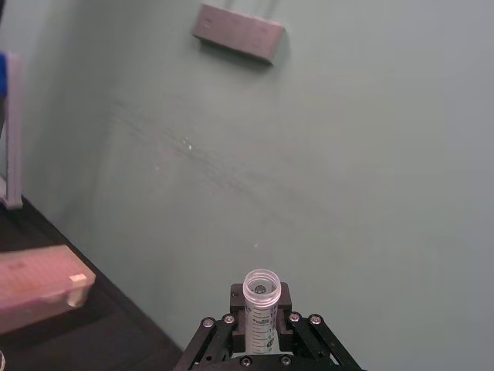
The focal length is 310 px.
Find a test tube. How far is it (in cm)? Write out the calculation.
Location: (261, 284)
Edge pixels: (245, 311), (276, 311)
Span in the image = 276 - 245 = 31 px
True span ≈ 1.4 cm
Distance from the camera = focal length * true span / span in the image = 310 * 1.4 / 31 = 14.0 cm
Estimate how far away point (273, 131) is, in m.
0.747
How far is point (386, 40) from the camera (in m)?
0.632
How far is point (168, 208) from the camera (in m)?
0.891
